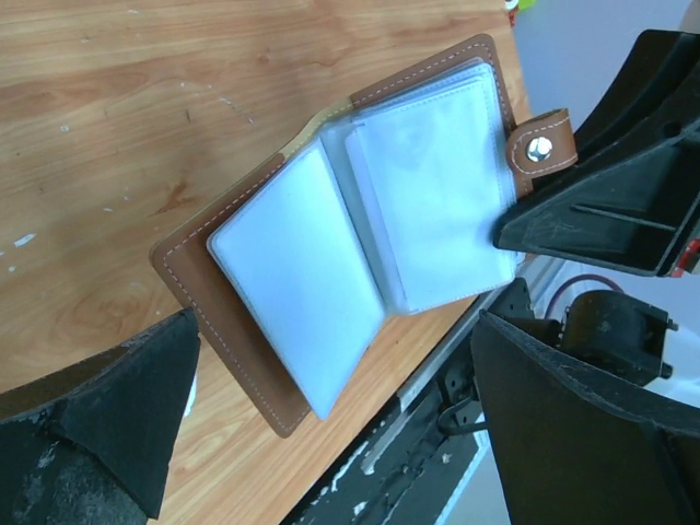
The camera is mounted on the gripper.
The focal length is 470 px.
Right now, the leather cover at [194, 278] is 4.6 cm from the gripper tips.
